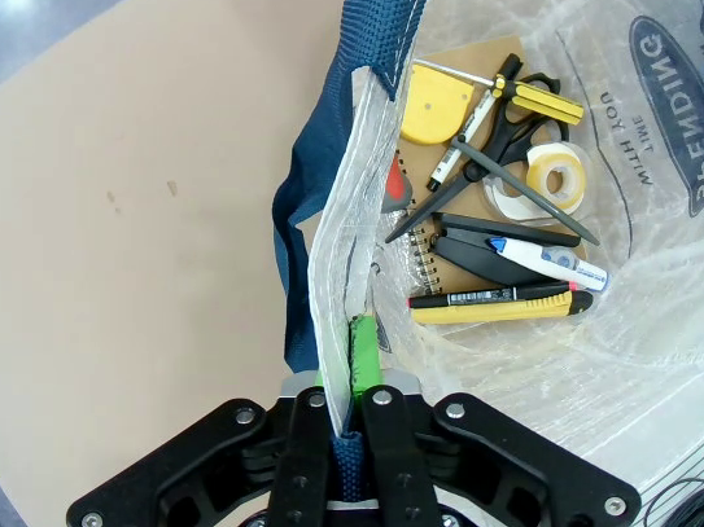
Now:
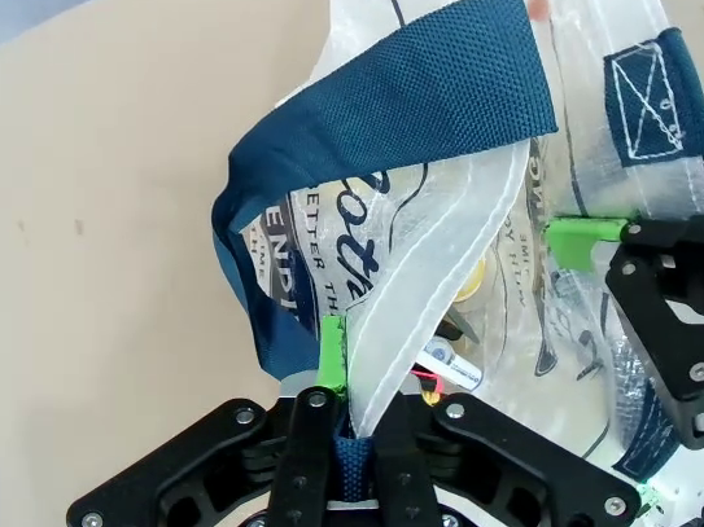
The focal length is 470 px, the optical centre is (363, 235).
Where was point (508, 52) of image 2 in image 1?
moved
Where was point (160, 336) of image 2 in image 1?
[267, 283]
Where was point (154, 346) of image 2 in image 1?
[263, 295]
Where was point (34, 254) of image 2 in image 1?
[128, 221]
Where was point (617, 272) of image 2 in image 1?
moved
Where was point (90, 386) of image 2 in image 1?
[196, 348]
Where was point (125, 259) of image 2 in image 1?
[225, 211]
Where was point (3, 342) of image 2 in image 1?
[98, 317]
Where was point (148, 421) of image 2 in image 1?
[260, 376]
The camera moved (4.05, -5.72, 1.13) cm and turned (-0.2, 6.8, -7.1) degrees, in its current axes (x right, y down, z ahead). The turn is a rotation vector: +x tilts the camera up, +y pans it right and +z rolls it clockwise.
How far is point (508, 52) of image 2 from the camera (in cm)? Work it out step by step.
In image 1: it moved, so can't triangulate
Estimated depth ≈ 9.4 cm
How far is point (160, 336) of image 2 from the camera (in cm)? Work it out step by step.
In image 1: (267, 283)
Lens distortion: too large to triangulate
Estimated depth ≈ 35.5 cm
